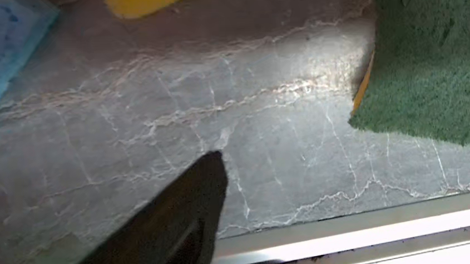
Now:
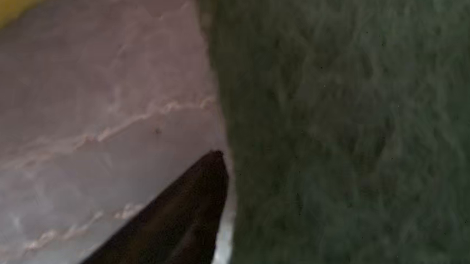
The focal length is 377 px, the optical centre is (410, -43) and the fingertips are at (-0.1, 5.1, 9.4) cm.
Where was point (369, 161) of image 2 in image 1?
[440, 40]
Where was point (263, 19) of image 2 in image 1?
out of view
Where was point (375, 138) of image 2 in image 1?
[444, 28]
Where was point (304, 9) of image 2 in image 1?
out of view
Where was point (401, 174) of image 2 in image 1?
[455, 48]
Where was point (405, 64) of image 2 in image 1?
out of view
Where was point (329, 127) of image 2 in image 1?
[424, 21]
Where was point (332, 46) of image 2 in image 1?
out of view
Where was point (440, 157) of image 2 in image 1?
out of view
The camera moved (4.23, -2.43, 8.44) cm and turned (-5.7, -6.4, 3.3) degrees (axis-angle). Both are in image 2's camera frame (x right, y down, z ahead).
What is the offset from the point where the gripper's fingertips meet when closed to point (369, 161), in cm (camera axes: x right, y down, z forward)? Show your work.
Match in image 1: (440, 40)
Lens distortion: small
Without the rotation = (440, 40) rotated by (5.7, 6.4, -3.3) degrees = (486, -1)
Parallax in y = -1 − 161 = -162 px
Pixels from centre = -1 − (-43) = 42 px
Depth = (focal length × move down − pixels from centre × move ahead) / parallax = (377 × (-2.43) − 42 × 8.44) / (-162) = (-916.11 − 354.48) / (-162) = -1270.59 / (-162) = 7.8 cm
Right of the camera ≈ -0.8 cm
Down from the camera ≈ 4.0 cm
Offset = (right, down, depth) − fingertips = (-0.8, 4.0, 7.8) − (-0.1, 5.1, 9.4) = (-0.7, -1.1, -1.6) cm
If I closed now, would that point be between the fingertips? maybe
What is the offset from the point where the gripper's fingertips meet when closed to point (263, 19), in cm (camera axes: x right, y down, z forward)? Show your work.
Match in image 1: out of view, so can't triangulate
Depth by eye ≈ 7.7 cm
Right of the camera = (x − centre x) × depth / focal length = (263 − 410) × 7.7 / 377 = -3.0 cm
Down from the camera = (y − centre y) × depth / focal length = (19 − (-43)) × 7.7 / 377 = 1.3 cm
Offset = (right, down, depth) − fingertips = (-3.0, 1.3, 7.7) − (-0.1, 5.1, 9.4) = (-2.9, -3.8, -1.7) cm
If I closed now, would that point be between the fingertips? no
